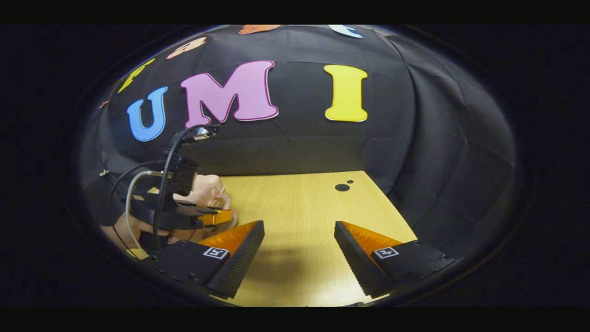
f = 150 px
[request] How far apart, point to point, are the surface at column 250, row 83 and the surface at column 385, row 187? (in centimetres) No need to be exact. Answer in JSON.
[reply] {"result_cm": 81}
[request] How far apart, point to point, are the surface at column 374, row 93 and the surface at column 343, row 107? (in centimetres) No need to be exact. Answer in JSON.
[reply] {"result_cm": 15}
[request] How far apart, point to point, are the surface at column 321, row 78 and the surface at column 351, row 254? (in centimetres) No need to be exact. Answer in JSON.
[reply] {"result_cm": 53}
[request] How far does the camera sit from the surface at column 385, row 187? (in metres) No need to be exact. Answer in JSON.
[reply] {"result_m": 0.67}
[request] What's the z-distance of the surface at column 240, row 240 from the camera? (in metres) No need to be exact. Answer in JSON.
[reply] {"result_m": 0.10}
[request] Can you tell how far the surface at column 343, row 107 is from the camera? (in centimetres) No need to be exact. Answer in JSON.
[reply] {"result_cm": 46}
